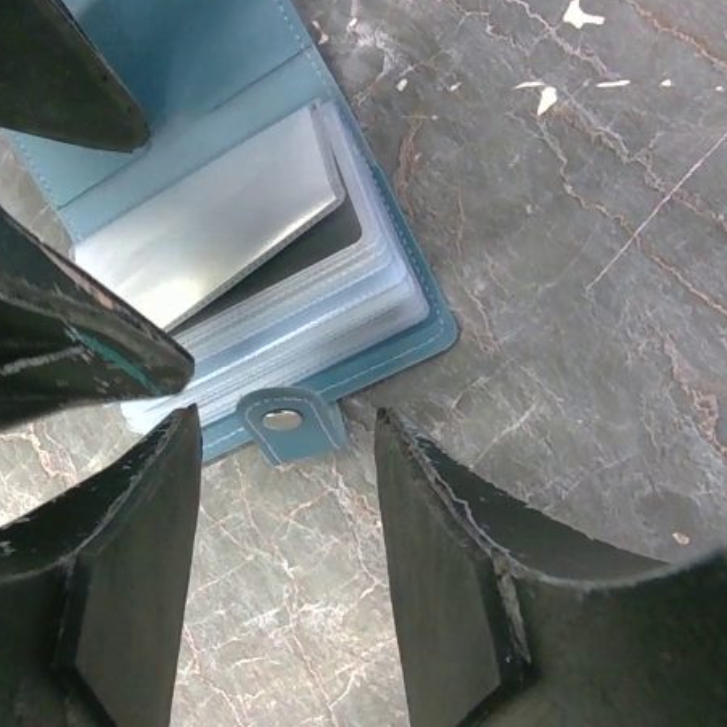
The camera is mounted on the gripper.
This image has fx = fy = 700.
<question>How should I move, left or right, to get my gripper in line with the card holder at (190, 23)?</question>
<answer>Left, no doubt.</answer>
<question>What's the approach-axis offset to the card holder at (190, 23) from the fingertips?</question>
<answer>Looks like 13.1 centimeters.</answer>
